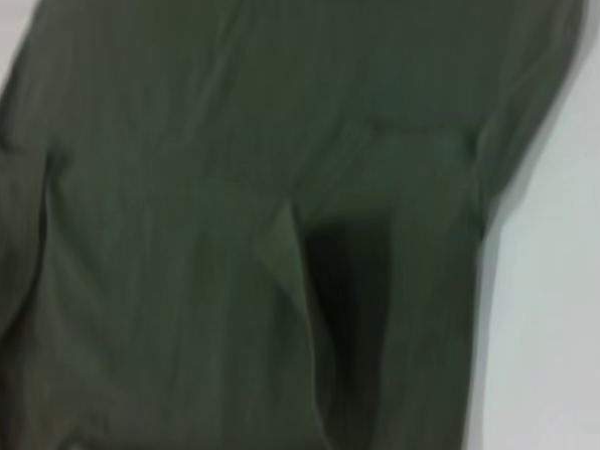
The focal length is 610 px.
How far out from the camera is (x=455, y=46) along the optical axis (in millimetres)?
371

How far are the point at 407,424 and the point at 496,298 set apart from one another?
80mm

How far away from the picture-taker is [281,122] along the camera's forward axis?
420mm

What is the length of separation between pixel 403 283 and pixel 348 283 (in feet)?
0.110

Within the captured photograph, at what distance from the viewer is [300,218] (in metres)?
0.386

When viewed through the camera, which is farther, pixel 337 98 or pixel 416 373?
pixel 337 98

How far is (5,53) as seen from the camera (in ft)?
2.075

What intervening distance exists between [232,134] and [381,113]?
115 mm

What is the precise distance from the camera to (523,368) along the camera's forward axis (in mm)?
295

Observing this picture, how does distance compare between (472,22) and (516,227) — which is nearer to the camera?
(516,227)

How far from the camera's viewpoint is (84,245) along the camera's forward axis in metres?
0.477

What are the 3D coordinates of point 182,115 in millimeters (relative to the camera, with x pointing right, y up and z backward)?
(-90, 84, -471)

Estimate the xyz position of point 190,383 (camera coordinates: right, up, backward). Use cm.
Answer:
(-6.9, -10.0, -38.9)

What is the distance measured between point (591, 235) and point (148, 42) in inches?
15.10

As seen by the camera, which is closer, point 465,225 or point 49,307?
point 465,225

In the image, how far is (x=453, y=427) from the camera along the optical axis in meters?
0.304

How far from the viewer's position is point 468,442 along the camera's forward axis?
298 mm

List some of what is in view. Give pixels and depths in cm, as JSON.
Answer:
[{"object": "shirt", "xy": [236, 183], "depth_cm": 42.2}]
